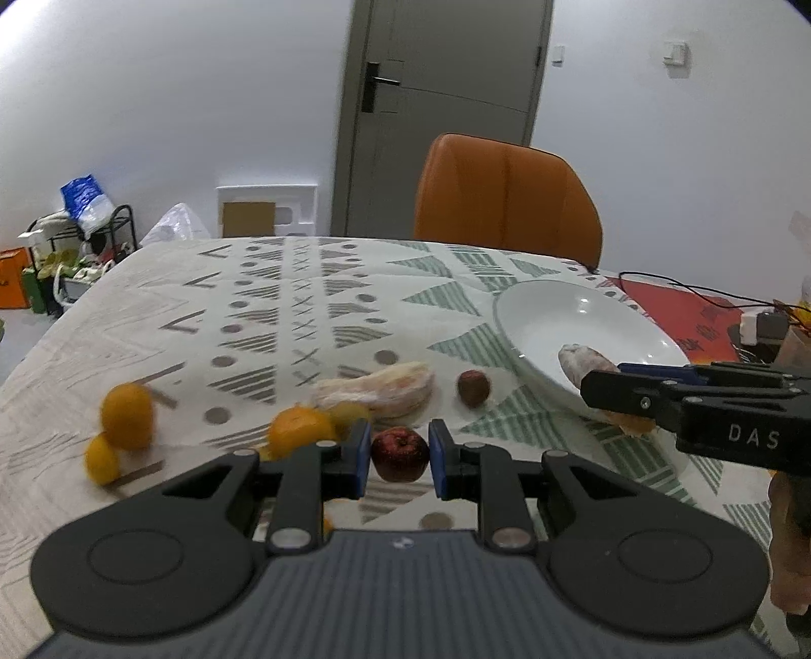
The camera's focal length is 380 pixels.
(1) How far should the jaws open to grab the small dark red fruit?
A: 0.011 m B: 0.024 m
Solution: B
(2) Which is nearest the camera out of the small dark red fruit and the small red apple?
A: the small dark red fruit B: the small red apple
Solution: B
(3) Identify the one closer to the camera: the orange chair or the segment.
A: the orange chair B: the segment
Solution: B
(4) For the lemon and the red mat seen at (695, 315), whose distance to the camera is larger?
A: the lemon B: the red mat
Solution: B
